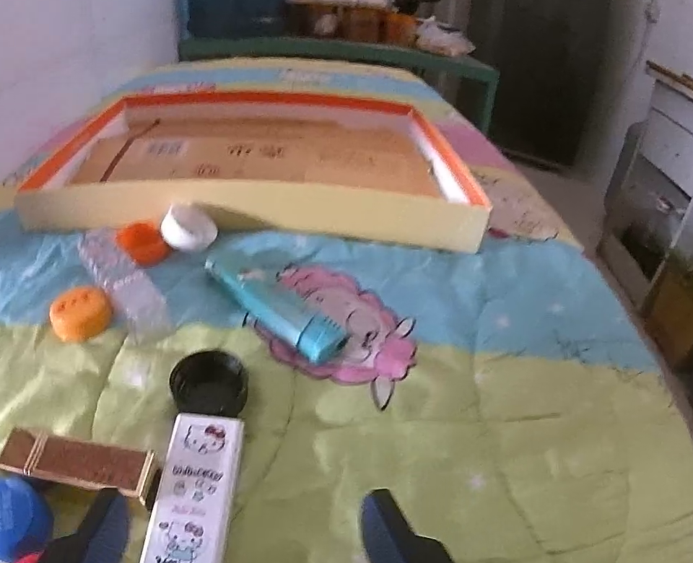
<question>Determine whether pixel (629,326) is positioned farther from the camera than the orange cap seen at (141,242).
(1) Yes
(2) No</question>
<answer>(1)</answer>
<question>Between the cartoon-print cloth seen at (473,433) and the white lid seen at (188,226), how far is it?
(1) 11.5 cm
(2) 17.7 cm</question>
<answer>(2)</answer>
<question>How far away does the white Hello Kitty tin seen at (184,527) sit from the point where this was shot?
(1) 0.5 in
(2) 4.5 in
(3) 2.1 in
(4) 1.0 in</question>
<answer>(2)</answer>
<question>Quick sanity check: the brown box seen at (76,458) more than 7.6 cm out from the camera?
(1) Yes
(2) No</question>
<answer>(1)</answer>
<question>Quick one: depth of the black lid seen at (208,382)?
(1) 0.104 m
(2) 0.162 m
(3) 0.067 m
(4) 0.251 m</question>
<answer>(2)</answer>
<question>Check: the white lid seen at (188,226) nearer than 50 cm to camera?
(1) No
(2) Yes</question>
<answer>(2)</answer>
